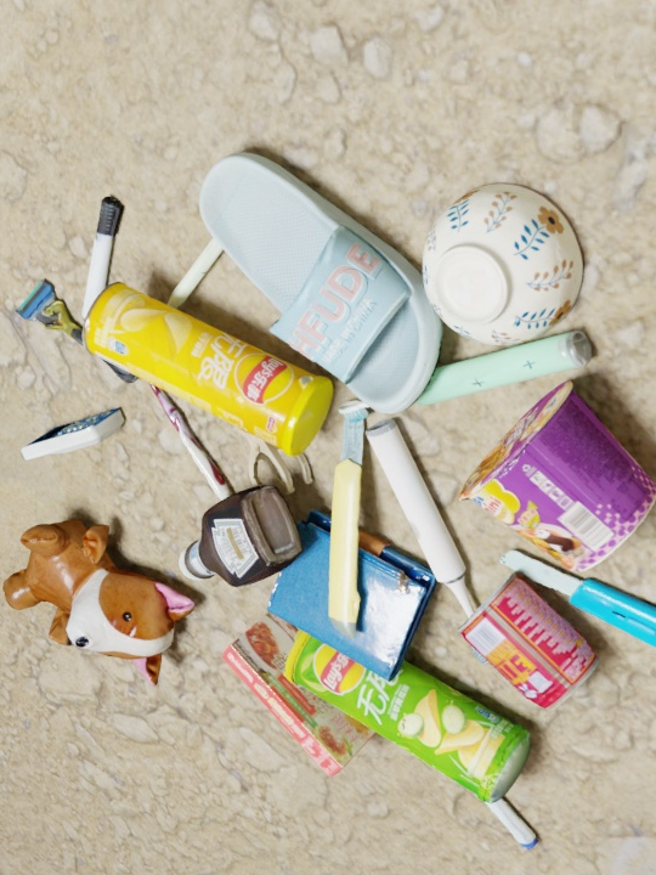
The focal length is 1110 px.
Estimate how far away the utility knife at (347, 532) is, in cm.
93.5
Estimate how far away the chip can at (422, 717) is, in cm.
98.0
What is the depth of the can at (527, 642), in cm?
87.3
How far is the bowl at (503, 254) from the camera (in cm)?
77.0
